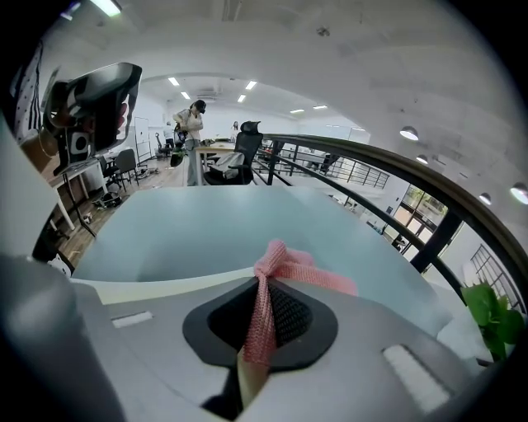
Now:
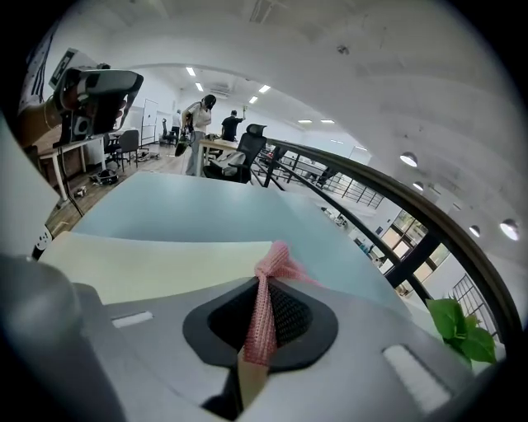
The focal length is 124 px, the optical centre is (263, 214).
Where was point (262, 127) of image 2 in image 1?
[256, 123]
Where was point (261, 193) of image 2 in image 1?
[265, 192]
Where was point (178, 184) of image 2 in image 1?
[179, 196]
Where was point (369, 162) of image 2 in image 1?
[369, 141]
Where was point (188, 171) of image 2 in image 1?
[189, 180]
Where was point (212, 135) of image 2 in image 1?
[207, 140]
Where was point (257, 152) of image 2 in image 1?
[255, 149]
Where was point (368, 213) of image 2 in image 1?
[376, 194]
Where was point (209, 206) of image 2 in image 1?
[216, 217]
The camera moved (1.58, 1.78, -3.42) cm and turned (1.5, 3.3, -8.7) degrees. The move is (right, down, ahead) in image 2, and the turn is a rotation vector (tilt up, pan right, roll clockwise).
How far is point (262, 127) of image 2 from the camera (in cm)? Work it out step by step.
Same point in image 1: (256, 123)
Lens distortion: too large to triangulate
Depth ≈ 139.5 cm
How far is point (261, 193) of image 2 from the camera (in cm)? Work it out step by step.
Same point in image 1: (265, 192)
Lens distortion: small
With the camera's turn undone = (265, 192) rotated by (-1.5, -3.3, 8.7) degrees = (261, 195)
Shift in y = 195 - 193 = 2 px, too small to triangulate
Depth ≈ 50.5 cm
